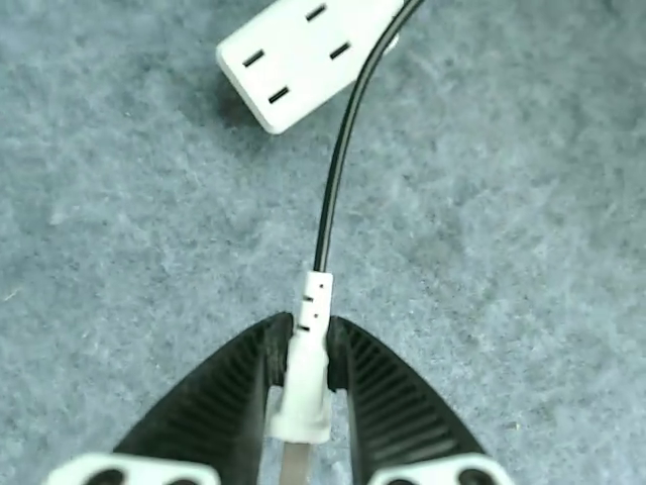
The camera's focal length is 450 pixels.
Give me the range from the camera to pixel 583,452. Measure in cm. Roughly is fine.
Pixel 583,452 is at a depth of 20 cm.
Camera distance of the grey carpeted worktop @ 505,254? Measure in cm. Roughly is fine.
The grey carpeted worktop @ 505,254 appears at a camera distance of 17 cm.
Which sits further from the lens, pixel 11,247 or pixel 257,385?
Comparing pixel 11,247 and pixel 257,385, the more distant object is pixel 11,247.
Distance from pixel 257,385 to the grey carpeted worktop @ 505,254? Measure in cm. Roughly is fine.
The real-world distance between the grey carpeted worktop @ 505,254 and pixel 257,385 is approximately 11 cm.
